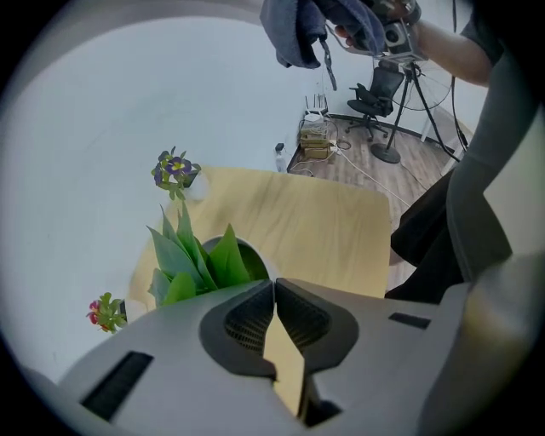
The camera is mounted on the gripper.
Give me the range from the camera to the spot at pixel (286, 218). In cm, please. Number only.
27.1
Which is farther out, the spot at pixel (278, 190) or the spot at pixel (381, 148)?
spot at pixel (381, 148)
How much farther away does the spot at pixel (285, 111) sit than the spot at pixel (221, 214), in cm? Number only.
59.7
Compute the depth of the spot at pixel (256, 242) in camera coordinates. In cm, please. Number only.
26.0
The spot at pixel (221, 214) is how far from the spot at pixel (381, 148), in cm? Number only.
190.8
